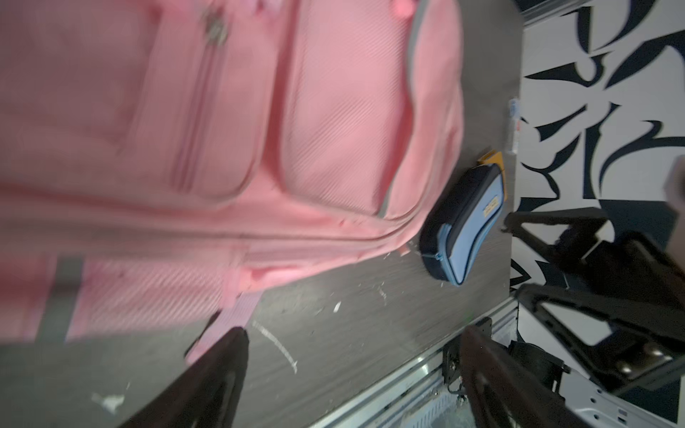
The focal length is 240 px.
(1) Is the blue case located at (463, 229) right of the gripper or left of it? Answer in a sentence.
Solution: For alignment with the blue case, the direction of travel is right.
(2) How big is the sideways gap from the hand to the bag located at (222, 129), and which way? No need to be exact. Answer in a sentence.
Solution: The lateral offset of the bag from the gripper fingertips is 71 mm left.
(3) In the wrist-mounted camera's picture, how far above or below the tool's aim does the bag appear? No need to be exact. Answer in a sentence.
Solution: In the gripper frame, the vertical correction needed to align with the bag is 63 mm up.
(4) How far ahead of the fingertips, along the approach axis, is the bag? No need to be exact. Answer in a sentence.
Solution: Ignoring sideways offset, the bag is ahead of the fingertips along the approach axis by 78 mm.
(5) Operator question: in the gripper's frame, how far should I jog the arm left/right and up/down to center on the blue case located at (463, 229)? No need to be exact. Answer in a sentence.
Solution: The alignment correction needed for the blue case located at (463, 229) in the gripper's frame is 182 mm right and 115 mm down.
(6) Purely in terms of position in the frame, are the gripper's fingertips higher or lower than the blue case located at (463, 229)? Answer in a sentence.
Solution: The gripper's fingertips are lower in the frame.
